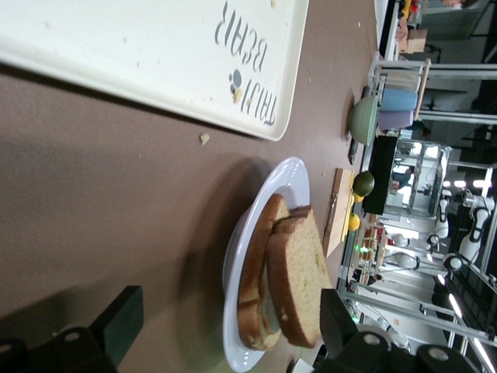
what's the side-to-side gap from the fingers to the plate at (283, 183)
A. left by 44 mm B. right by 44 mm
B
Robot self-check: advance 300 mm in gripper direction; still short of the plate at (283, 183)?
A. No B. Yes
A
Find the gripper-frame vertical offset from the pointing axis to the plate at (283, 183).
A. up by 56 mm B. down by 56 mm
A
